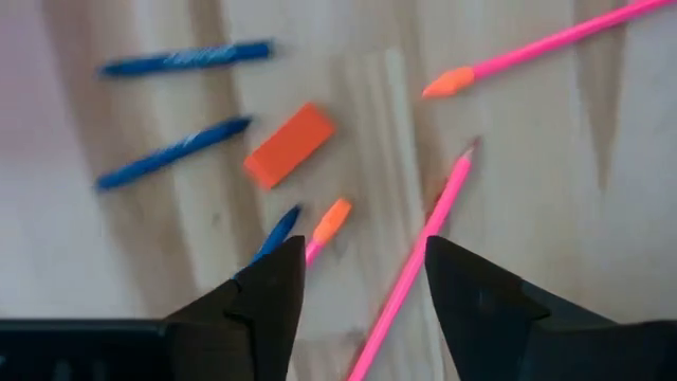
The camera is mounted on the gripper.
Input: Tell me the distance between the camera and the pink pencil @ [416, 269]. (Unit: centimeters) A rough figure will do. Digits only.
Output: 20
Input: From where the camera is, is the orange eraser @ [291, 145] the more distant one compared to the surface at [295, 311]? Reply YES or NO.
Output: YES
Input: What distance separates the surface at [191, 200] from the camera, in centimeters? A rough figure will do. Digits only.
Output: 19
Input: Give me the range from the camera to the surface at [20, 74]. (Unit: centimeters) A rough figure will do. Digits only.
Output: 17
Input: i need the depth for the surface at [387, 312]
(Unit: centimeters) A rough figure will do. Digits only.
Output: 20
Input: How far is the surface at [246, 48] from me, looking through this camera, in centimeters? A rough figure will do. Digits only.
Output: 17
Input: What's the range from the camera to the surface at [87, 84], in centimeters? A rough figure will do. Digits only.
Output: 18
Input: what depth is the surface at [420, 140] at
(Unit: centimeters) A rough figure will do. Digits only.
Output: 19
